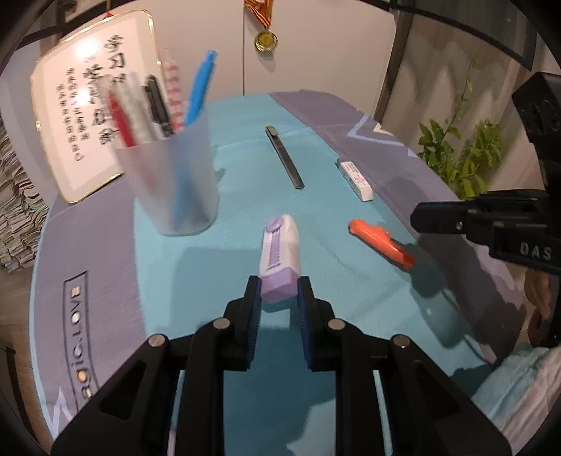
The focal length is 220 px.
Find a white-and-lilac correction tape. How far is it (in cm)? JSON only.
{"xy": [279, 266], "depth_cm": 12.0}
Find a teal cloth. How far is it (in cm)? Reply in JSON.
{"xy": [279, 407], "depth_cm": 10.1}
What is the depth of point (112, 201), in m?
0.19
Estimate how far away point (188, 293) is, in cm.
14.5
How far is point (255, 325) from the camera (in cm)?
8.9
